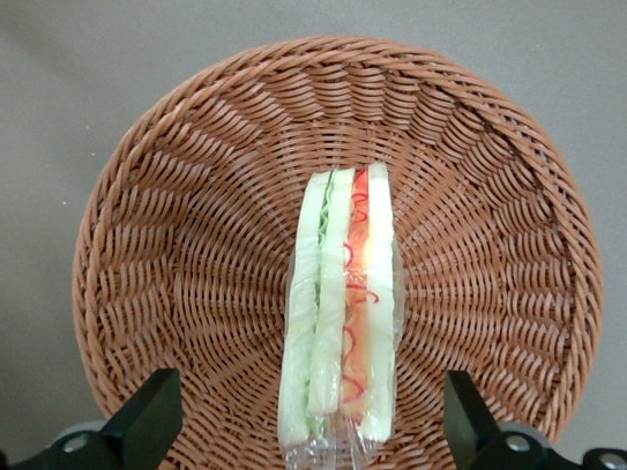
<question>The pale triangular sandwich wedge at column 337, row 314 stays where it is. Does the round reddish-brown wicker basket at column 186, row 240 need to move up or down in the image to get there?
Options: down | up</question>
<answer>down</answer>
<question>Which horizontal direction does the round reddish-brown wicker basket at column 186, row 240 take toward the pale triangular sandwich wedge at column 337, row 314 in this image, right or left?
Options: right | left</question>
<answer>right</answer>
